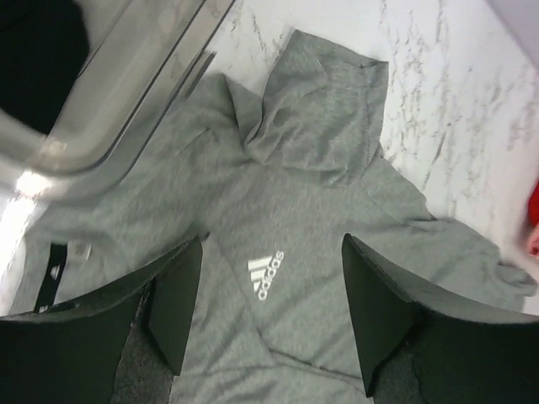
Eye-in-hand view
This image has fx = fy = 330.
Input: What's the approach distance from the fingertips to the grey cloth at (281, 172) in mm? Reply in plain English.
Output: Roughly 158 millimeters.
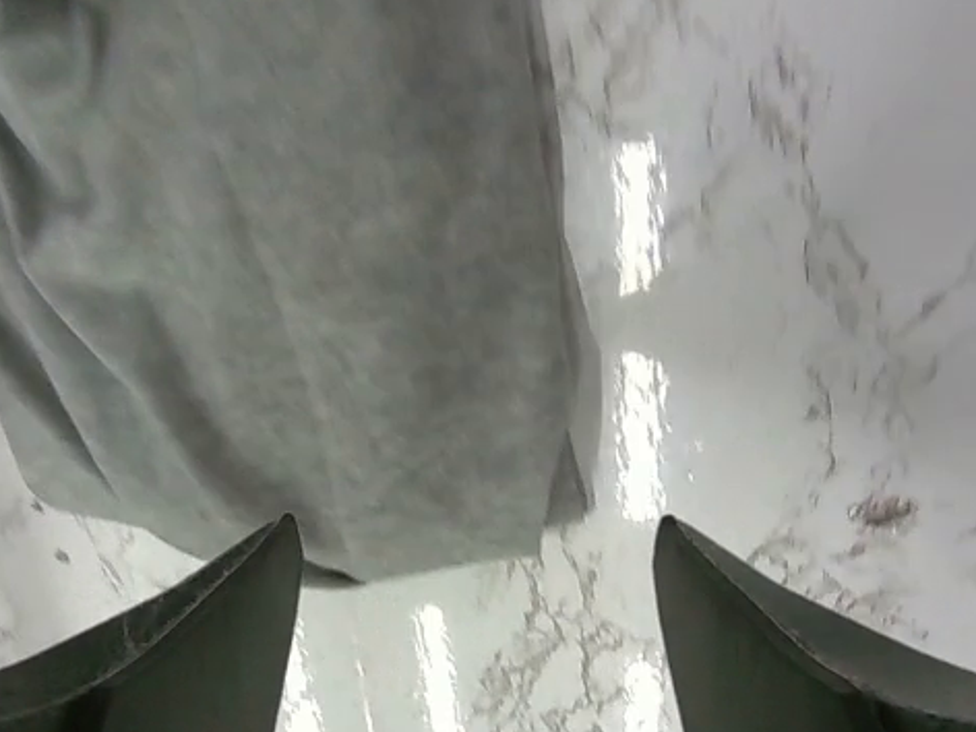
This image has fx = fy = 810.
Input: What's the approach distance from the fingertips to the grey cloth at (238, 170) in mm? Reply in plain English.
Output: Roughly 82 millimeters.
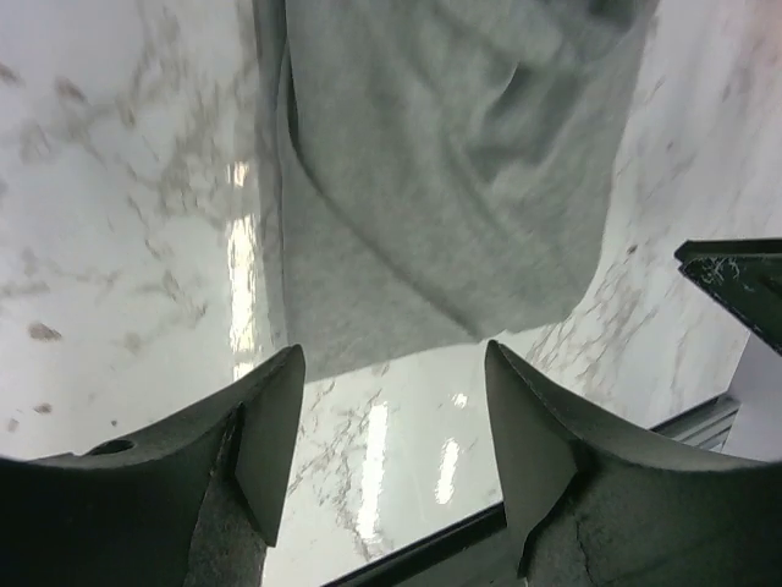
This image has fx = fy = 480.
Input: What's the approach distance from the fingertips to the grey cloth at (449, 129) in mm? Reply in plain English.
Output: Roughly 117 millimeters.
